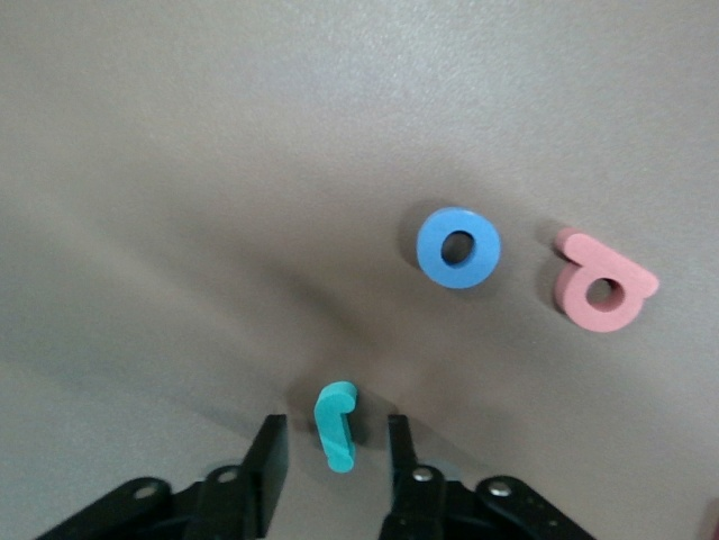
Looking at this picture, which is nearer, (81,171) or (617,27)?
(617,27)

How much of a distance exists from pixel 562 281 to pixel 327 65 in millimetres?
96

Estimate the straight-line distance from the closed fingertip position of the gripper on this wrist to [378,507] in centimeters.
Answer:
3.3

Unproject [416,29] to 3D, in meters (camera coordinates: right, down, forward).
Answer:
(0.015, -0.068, 0.120)

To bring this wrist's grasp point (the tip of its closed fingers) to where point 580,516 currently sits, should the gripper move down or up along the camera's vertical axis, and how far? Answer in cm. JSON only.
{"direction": "down", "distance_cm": 3.0}

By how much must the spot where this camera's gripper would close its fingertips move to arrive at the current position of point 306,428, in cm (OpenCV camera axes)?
(-1.1, -0.6, -0.4)

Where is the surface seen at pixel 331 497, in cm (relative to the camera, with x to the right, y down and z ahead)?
(-1.2, 8.7, 16.9)

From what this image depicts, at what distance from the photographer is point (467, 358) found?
0.148 metres

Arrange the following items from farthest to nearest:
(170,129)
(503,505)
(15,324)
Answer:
(15,324) > (170,129) > (503,505)

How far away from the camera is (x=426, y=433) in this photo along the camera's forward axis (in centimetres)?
15.8

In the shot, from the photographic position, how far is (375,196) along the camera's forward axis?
13.4 centimetres

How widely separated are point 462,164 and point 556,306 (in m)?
0.055

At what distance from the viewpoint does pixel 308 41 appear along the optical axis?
0.403ft

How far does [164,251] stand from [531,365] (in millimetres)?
129

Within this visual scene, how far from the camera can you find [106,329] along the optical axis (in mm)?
154

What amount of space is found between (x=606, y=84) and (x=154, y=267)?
149 mm

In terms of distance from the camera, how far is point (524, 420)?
0.153m

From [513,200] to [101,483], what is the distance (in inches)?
7.48

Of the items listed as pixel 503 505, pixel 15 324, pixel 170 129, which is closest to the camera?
pixel 503 505

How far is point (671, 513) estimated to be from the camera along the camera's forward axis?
0.161 meters

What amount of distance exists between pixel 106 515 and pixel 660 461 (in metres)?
0.175

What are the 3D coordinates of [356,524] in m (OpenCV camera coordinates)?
(-0.003, 0.099, 0.172)

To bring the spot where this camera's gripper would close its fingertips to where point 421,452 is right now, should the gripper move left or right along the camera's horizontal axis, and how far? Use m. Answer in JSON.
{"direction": "right", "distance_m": 0.032}

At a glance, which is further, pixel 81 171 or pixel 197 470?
pixel 197 470

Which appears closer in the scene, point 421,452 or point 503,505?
point 503,505

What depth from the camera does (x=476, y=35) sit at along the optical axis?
120 mm

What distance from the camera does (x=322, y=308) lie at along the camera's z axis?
0.479ft
